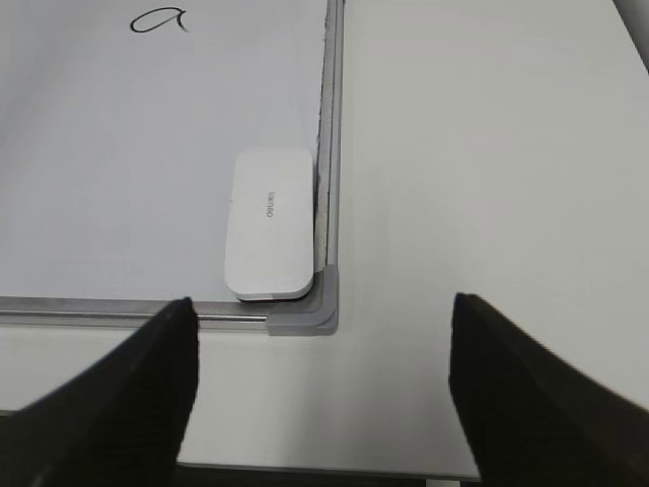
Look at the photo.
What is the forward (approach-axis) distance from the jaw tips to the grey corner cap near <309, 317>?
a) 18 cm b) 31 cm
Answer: a
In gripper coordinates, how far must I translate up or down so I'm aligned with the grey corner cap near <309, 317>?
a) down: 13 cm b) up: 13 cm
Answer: a
